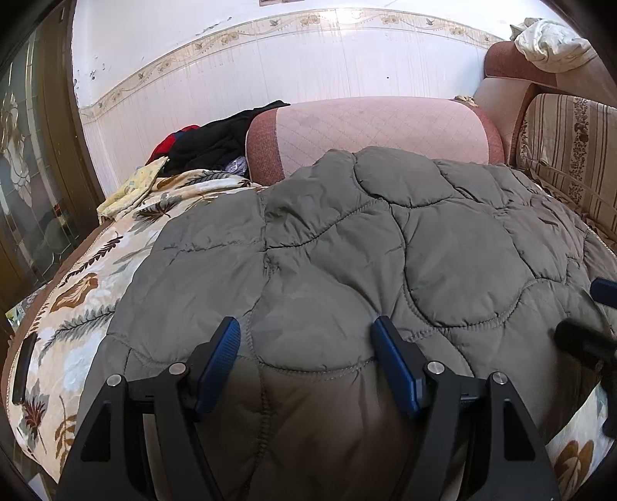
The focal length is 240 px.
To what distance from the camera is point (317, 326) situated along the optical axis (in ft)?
0.358

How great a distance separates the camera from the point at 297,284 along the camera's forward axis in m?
0.132

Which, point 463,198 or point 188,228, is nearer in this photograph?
point 463,198

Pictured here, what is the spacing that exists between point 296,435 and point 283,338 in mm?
46

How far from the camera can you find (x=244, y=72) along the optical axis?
0.650 meters

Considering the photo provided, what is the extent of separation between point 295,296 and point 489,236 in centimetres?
13.5

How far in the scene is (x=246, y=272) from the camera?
0.147 m

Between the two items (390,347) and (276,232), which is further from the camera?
(276,232)

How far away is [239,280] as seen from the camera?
14.3cm

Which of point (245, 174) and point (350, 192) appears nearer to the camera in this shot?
point (350, 192)

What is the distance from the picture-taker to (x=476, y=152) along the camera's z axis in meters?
0.514

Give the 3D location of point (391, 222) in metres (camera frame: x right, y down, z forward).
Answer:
(0.054, -0.023, 0.143)

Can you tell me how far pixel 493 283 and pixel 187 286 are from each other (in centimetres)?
18.6

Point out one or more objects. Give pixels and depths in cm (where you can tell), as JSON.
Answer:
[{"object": "pink bolster cushion", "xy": [370, 135], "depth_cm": 52.8}, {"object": "yellow cloth", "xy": [131, 189], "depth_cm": 62.7}, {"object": "grey quilted jacket", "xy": [347, 251], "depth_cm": 13.8}, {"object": "leaf-print cover", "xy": [85, 293]}]

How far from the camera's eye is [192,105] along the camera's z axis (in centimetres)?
71.1

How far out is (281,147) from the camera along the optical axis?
563 millimetres

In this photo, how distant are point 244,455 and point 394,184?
7.47 inches

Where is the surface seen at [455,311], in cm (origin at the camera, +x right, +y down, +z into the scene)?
(7.0, 2.5, 9.5)
